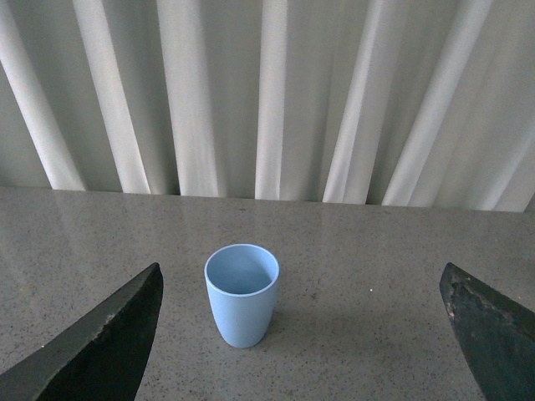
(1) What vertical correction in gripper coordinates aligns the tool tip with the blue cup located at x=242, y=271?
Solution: down 199 mm
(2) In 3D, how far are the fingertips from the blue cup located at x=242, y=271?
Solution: 307 mm
